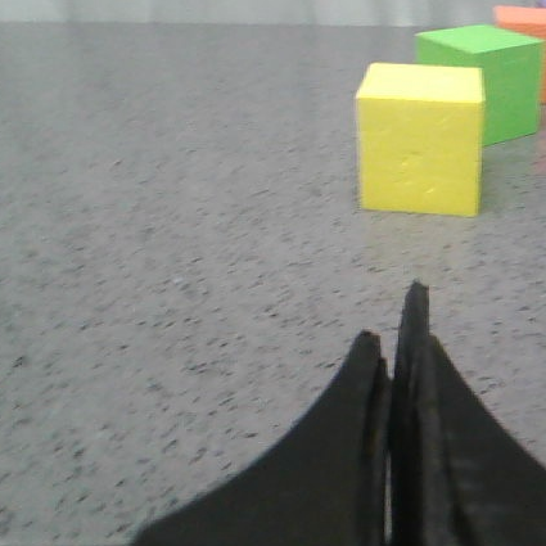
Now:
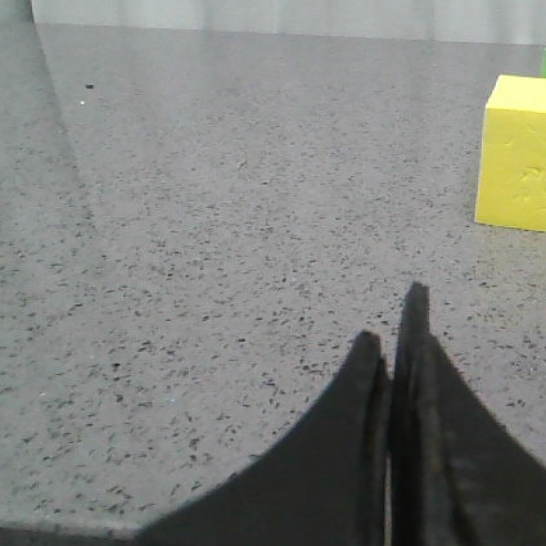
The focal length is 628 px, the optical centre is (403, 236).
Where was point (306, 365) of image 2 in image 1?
[194, 366]
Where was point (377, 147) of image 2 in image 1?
[261, 137]
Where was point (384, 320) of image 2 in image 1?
[273, 314]
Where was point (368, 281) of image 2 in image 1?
[255, 276]
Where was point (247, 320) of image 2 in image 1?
[129, 326]
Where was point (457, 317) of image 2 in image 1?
[347, 304]
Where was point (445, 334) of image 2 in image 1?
[335, 322]
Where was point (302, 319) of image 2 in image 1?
[187, 319]
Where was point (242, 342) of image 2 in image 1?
[125, 348]
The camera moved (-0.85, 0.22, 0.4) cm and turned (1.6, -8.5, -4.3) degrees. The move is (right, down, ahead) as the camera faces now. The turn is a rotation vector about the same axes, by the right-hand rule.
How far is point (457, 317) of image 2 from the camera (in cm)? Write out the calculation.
In image 1: (347, 304)
Lens distortion: small
Without the rotation = (347, 304) rotated by (-1.6, 8.5, 4.3) degrees = (435, 321)
Parallax in x = 435 - 457 = -22 px
Pixels from centre = 435 - 403 = 32 px
Depth = (focal length * move right - pixels from centre * move ahead) / parallax = (628 * (-0.85) - 32 * 0.4) / (-22) = (-533.8 - 12.8) / (-22) = -546.6 / (-22) = 24.8 cm
